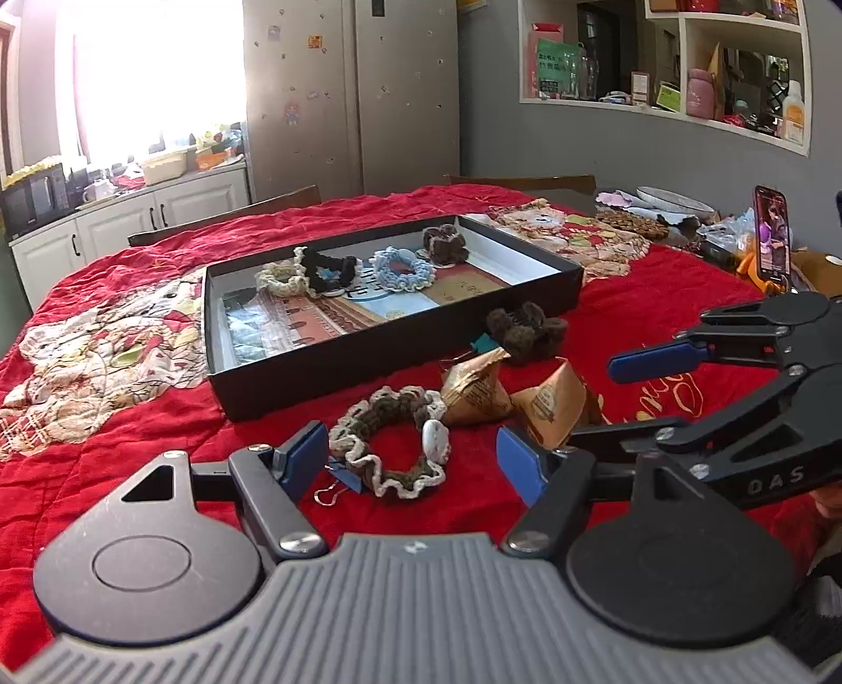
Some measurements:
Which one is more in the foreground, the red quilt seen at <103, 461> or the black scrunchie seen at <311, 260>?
The red quilt.

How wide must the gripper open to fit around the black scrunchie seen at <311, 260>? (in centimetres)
4.9 cm.

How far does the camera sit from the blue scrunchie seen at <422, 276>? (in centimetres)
37.9 cm.

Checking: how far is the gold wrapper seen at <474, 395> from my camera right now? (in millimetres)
217 mm.

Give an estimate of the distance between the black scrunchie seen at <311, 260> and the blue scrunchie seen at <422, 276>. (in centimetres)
10.8 cm.

